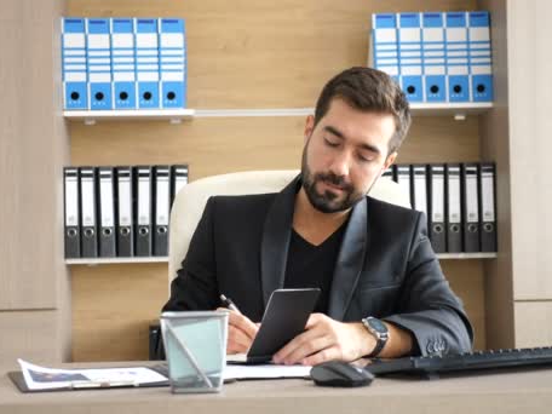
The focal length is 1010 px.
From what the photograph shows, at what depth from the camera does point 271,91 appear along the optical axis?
3.86 metres

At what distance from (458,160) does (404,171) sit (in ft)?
1.18

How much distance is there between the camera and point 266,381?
1318mm

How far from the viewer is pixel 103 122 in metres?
3.84

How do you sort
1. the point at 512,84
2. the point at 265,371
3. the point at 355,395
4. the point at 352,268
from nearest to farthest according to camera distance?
the point at 355,395 → the point at 265,371 → the point at 352,268 → the point at 512,84

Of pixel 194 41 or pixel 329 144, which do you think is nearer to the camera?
pixel 329 144

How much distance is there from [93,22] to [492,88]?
1.45 meters

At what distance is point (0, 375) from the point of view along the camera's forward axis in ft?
4.73

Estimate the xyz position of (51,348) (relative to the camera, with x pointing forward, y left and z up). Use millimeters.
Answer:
(3511, 778, -489)

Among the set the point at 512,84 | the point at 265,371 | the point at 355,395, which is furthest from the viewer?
the point at 512,84

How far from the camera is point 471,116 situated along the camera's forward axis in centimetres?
387

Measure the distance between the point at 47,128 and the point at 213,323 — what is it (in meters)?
2.43

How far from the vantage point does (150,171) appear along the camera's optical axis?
359 centimetres

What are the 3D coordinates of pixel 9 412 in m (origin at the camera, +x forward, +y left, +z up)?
(1.12, 0.29, -0.23)

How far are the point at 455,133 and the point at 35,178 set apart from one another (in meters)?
1.58

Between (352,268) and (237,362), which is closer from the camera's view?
(237,362)

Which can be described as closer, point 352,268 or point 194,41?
point 352,268

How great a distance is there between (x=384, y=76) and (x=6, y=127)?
5.77 feet

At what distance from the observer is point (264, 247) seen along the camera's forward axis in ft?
6.95

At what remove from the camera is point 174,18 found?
3656 mm

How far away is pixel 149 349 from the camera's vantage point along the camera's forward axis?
12.2 feet

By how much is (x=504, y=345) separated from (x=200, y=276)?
1.78m

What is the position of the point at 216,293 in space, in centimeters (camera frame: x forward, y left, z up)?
(218, 13, -19)
